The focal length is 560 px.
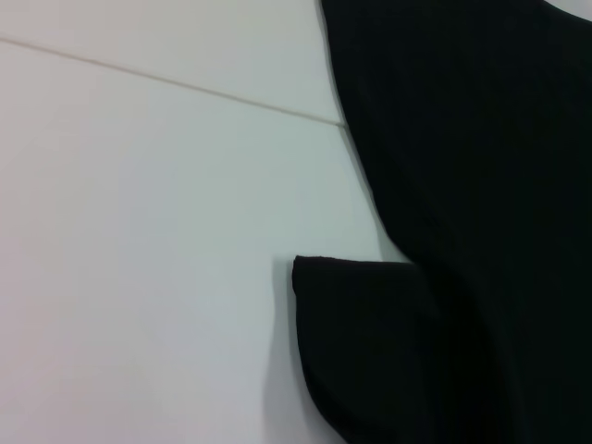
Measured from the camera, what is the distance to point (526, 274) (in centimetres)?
32.0

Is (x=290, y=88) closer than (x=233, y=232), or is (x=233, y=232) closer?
(x=233, y=232)

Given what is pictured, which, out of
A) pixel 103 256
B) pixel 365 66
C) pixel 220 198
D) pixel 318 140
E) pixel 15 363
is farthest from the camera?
pixel 365 66

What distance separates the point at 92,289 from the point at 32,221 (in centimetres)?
3.9

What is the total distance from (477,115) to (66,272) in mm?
302

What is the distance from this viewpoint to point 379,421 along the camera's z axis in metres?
0.23

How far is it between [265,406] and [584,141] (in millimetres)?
346

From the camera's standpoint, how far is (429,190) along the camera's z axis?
33.3 cm

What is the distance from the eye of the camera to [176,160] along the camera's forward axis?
0.918ft

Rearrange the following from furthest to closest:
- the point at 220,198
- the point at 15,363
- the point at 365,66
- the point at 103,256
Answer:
the point at 365,66, the point at 220,198, the point at 103,256, the point at 15,363

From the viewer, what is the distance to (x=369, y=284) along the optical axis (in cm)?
27.2

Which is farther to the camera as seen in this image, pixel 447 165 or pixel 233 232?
pixel 447 165

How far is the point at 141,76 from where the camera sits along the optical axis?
0.31 m

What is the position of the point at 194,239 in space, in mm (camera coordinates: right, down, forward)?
(-43, 6, 252)

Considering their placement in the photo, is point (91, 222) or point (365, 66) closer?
point (91, 222)

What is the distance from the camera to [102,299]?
0.22 metres

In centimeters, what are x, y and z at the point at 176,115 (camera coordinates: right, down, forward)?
(-6.1, -5.9, 30.2)

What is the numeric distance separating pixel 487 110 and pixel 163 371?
12.14 inches

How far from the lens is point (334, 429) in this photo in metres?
0.23

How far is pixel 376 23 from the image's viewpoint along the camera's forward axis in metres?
0.43

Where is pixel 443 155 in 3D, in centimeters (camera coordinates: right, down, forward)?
(9.8, -4.5, 36.2)

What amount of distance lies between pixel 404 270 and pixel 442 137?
0.418 feet
